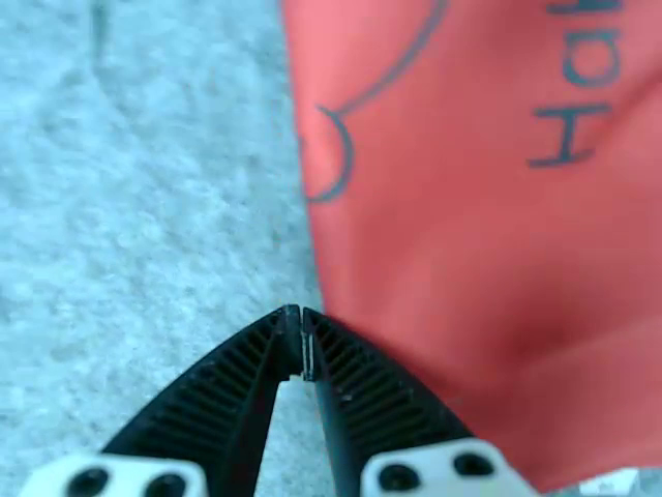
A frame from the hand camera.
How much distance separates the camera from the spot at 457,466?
77 mm
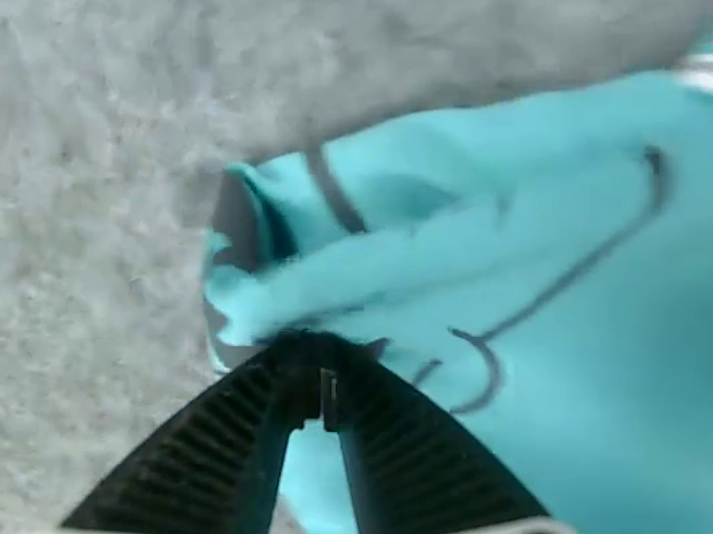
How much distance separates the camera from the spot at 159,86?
124 mm
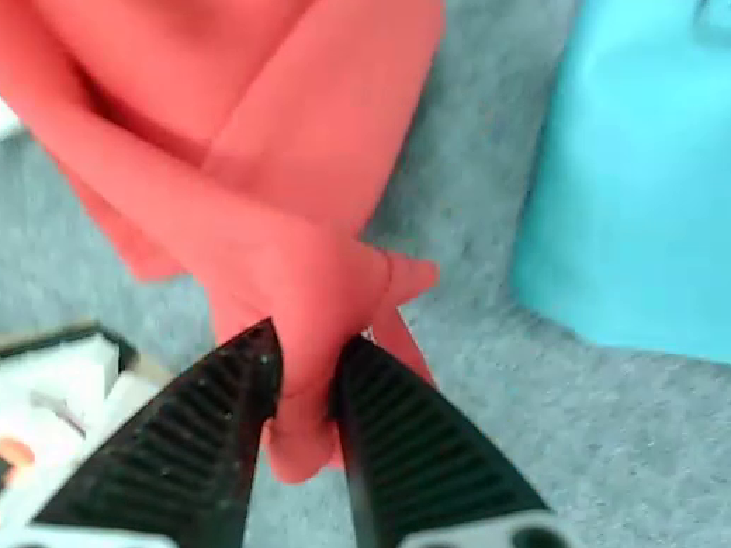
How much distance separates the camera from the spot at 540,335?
235 mm
